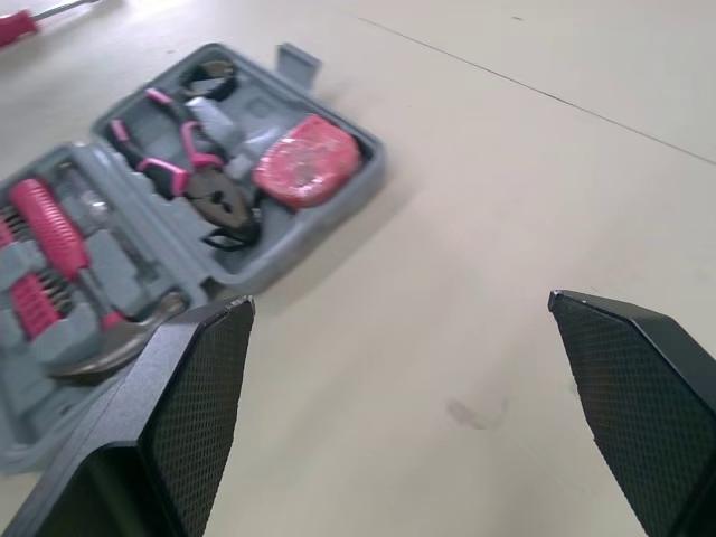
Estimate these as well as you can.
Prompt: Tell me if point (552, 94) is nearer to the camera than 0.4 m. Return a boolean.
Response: True

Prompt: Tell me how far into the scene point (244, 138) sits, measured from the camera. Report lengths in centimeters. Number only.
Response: 28.6

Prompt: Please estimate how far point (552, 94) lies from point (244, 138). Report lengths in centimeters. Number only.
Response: 19.8

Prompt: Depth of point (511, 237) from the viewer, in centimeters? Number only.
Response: 22.6

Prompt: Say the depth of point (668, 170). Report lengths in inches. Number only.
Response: 9.1

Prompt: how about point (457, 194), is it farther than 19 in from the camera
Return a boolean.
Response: False

